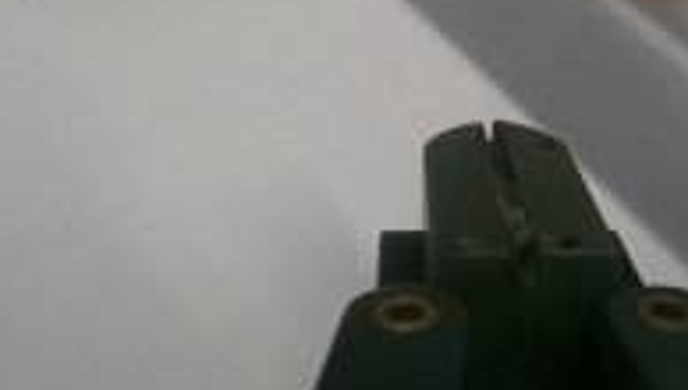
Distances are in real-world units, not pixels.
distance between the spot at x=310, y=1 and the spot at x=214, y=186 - 2.1 inches
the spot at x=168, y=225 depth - 6.9 inches
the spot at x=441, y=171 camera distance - 3.7 inches
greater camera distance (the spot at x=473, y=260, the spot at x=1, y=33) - The spot at x=1, y=33
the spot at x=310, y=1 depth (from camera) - 7.6 inches
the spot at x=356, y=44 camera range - 7.4 inches
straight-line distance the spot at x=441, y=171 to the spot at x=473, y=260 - 0.8 inches
